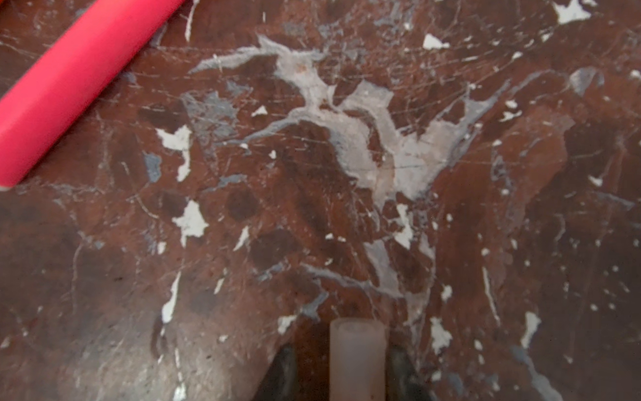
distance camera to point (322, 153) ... 10 cm
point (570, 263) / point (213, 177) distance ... 11 cm
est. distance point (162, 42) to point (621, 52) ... 15 cm
